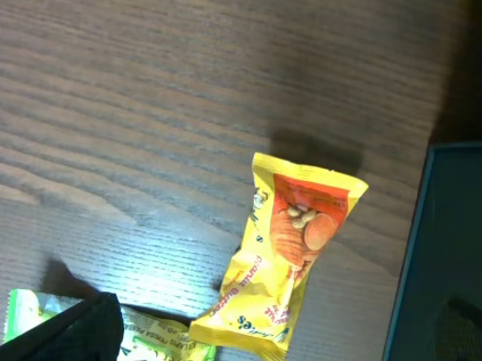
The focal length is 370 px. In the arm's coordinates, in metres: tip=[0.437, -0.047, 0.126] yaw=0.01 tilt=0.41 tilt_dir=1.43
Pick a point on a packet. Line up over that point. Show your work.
Packet: at (308, 195)
Going straight down, the gripper lands at: (262, 236)
Error right in the image ≈ 0.024 m
Error up in the image ≈ 0.024 m
Image right, in the arm's axes = (cos(yaw), sin(yaw)) = (cos(0.01), sin(0.01)) = (1.000, 0.010)
Image up, in the arm's axes = (-sin(yaw), cos(yaw)) = (-0.010, 1.000)
Move = error right * image right + error up * image up = 0.024 * (1.000, 0.010) + 0.024 * (-0.010, 1.000) = (0.024, 0.024) m
New position = tip + move = (0.437, -0.047) + (0.024, 0.024) = (0.461, -0.023) m
Distance to move = sqrt(0.024^2 + 0.024^2) = 0.034 m
Lined up before the move (within 0.02 m)? 0.034 >= 0.02, so no
